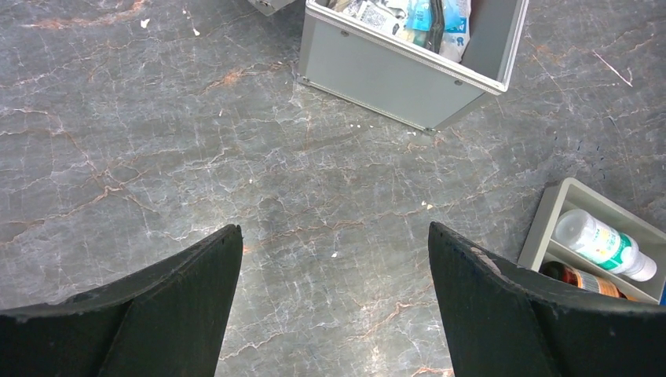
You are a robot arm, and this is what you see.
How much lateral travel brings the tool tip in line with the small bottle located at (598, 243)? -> Right 0.259m
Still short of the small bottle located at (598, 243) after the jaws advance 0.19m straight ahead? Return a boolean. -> False
